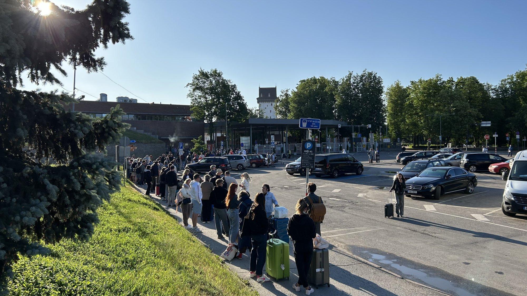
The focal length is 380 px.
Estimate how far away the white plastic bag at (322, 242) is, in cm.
709.0
